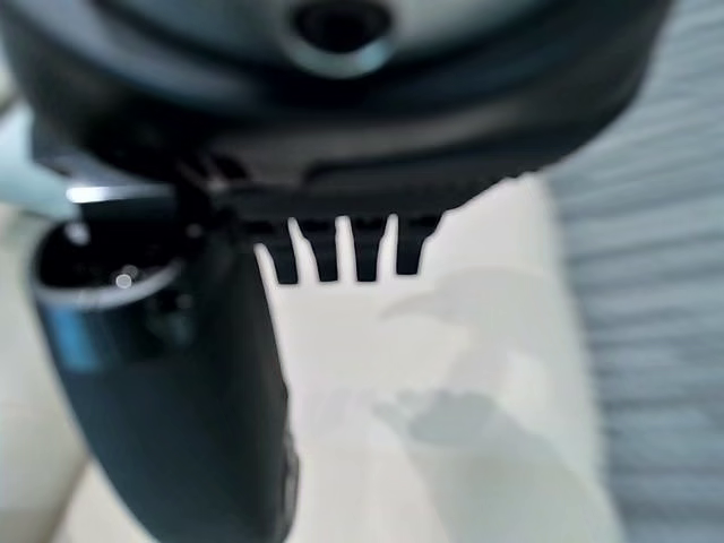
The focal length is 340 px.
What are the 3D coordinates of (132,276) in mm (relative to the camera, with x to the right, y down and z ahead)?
(-37, -1, 56)

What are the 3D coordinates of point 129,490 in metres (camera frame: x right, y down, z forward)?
(-0.049, 0.044, 0.072)

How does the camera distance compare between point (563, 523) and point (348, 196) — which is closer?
point (348, 196)

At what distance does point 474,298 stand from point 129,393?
0.278 meters

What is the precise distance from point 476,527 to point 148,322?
0.240m

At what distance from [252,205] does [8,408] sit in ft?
1.928

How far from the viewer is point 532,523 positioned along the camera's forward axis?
20.8 cm

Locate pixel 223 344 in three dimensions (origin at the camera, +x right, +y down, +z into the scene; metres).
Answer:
(-0.027, 0.012, 0.066)

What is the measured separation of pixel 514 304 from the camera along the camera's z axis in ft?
0.968

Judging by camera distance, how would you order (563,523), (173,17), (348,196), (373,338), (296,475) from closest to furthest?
(173,17) → (348,196) → (296,475) → (563,523) → (373,338)

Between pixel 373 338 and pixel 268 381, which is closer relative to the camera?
pixel 268 381

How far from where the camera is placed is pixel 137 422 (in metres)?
0.060

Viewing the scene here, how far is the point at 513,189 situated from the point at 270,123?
1.260 feet

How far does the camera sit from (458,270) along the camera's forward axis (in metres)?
0.319

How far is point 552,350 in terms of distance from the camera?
28.4cm

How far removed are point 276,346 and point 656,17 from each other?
0.302 feet

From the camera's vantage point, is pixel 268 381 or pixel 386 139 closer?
pixel 386 139

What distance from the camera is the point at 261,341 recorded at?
78 millimetres

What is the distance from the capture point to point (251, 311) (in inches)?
2.93

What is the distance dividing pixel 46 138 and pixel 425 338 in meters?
0.275

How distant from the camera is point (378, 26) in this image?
44 mm

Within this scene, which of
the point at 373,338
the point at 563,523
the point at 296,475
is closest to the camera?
the point at 296,475

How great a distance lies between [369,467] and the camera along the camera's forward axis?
0.855 feet
